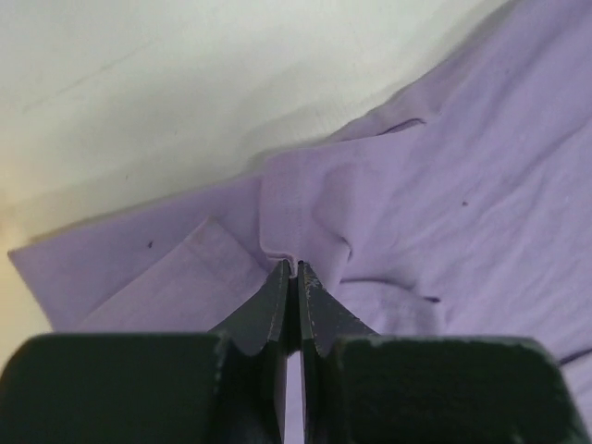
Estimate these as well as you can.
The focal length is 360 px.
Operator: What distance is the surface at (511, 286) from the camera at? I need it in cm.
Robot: Somewhere near 23.2 centimeters.
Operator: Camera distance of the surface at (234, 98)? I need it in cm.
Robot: Depth: 20.5 centimeters.
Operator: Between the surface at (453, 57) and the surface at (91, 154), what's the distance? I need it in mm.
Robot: ~215 millimeters
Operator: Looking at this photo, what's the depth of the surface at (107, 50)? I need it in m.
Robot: Looks like 0.198 meters.
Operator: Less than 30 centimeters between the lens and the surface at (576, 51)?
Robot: yes
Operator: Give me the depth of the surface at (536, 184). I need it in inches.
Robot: It's roughly 8.6 inches from the lens.
